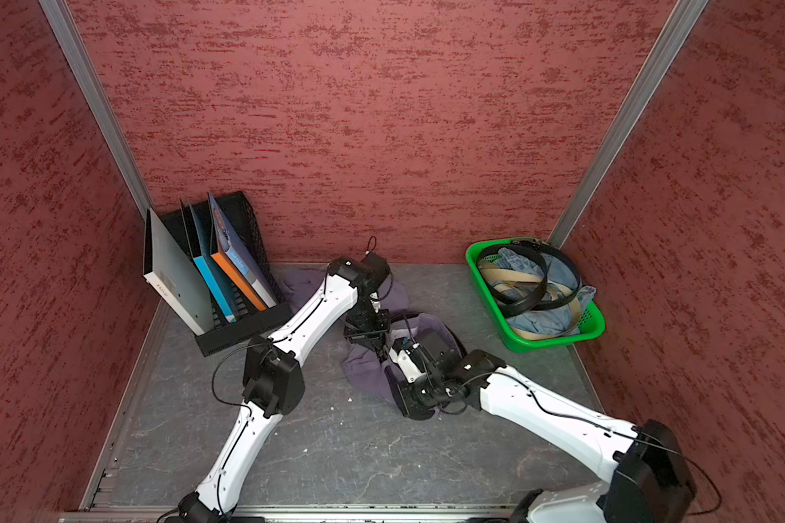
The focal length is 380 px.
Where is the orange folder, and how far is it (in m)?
(231, 274), 0.894 m
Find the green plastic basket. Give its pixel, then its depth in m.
(533, 297), 0.977 m
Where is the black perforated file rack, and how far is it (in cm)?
(233, 282), 91.4 cm
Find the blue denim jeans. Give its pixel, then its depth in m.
(551, 281), 1.033 m
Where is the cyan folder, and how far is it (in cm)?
(201, 251), 82.2 cm
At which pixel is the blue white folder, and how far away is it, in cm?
(242, 250), 110.0 cm
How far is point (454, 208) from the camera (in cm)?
110.5
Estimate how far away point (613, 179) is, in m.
0.954
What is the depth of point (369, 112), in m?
0.886
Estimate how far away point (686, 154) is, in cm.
75.6
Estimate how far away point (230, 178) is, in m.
1.023
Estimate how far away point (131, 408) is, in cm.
96.5
